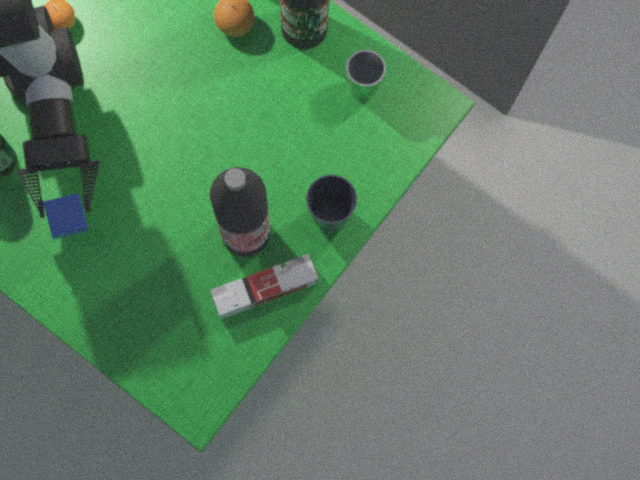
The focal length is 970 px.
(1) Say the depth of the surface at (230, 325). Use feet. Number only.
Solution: 5.5
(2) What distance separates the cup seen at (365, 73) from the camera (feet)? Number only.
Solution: 5.9
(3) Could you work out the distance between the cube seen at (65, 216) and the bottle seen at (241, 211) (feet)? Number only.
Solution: 1.1
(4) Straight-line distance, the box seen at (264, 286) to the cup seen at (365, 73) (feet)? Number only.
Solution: 1.5
